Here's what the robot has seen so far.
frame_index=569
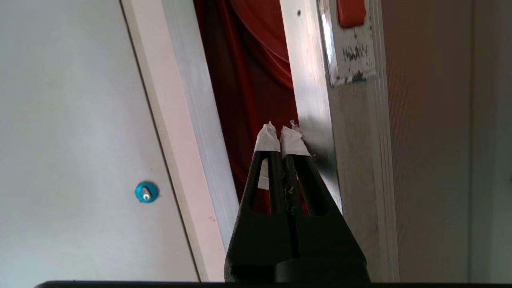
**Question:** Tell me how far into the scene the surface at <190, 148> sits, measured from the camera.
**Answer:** About 539 mm

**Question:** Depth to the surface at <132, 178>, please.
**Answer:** About 572 mm

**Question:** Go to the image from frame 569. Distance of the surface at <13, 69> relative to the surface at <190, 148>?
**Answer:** About 376 mm

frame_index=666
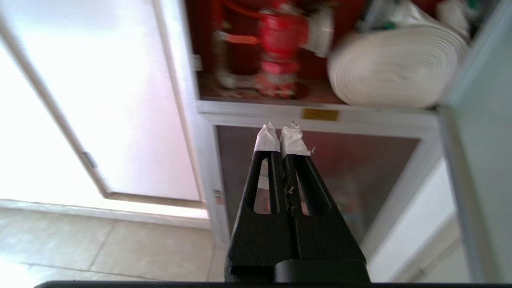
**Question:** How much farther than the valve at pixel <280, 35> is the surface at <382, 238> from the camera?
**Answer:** About 468 mm

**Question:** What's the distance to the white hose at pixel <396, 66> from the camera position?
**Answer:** About 590 mm

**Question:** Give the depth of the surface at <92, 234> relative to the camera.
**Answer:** About 1447 mm

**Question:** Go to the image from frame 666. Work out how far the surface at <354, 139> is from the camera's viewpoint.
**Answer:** About 701 mm

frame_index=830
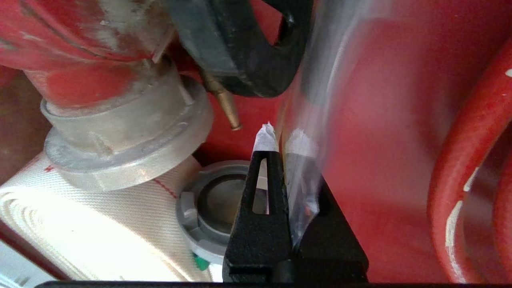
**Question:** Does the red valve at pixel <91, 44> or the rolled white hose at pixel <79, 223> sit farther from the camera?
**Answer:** The rolled white hose

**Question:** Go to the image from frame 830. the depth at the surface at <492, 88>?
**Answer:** About 115 mm

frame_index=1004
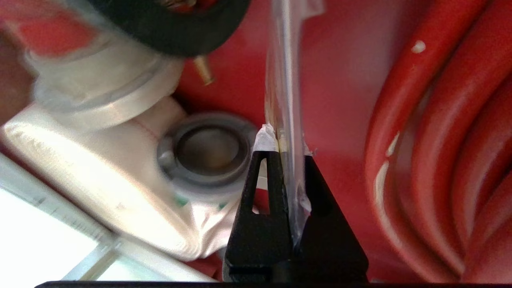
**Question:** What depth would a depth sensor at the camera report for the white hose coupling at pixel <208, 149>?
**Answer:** About 253 mm

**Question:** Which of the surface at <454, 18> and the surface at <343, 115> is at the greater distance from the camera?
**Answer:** The surface at <343, 115>

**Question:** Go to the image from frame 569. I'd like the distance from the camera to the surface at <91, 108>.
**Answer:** About 536 mm

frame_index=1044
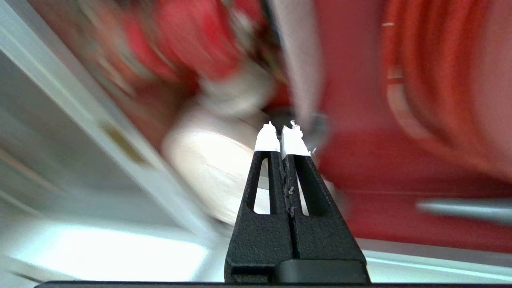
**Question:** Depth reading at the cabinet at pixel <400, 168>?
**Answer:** About 500 mm

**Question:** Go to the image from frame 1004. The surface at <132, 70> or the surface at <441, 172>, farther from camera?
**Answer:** The surface at <132, 70>

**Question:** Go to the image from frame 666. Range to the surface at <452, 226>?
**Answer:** About 695 mm

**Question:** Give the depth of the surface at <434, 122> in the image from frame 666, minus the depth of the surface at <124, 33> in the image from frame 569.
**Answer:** 109 mm

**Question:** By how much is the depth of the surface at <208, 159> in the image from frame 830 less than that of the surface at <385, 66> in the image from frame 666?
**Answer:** 300 mm

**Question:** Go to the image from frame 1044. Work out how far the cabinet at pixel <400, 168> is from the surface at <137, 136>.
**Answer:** About 472 mm

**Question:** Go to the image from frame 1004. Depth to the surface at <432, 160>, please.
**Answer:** About 133 mm

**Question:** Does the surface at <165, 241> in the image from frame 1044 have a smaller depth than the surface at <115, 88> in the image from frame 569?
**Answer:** No

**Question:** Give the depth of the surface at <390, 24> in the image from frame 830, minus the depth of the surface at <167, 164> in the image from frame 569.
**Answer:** -413 mm

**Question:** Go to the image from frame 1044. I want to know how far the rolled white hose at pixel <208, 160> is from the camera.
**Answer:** About 435 mm

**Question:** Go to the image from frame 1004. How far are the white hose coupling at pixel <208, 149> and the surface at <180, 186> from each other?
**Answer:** About 46 mm

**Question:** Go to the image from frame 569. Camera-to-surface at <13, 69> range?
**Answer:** About 506 mm

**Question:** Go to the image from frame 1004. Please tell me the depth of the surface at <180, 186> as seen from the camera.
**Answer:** About 227 mm

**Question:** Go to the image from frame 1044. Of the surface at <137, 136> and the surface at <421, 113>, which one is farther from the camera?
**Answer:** The surface at <137, 136>

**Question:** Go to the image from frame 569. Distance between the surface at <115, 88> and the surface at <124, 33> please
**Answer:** About 114 mm

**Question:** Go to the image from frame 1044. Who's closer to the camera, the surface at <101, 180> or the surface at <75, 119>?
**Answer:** The surface at <75, 119>

